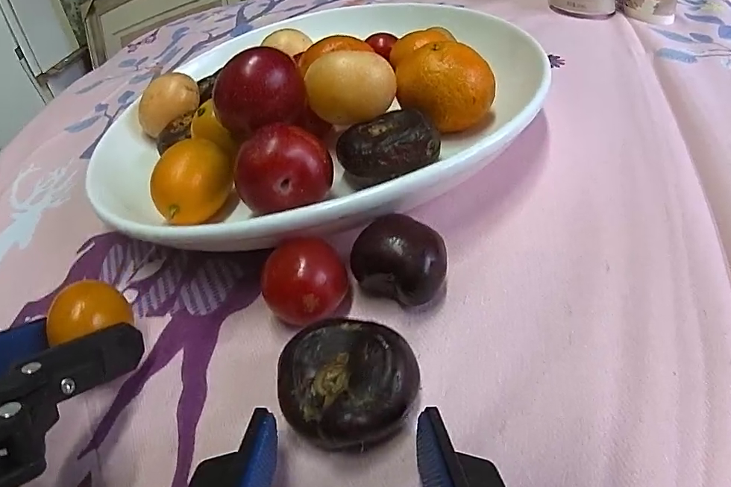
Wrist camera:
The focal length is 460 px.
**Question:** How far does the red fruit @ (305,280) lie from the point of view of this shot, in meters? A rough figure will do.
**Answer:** 0.15 m.

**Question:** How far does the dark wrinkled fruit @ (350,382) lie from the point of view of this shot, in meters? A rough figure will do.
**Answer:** 0.12 m.

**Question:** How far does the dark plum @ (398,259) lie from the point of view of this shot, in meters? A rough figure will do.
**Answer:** 0.15 m.

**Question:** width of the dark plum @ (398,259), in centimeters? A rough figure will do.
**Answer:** 3 cm.

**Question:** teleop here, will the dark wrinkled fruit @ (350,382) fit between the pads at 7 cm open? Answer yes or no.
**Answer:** Yes.

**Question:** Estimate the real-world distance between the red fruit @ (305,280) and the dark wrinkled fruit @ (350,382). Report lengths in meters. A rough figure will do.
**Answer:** 0.04 m.

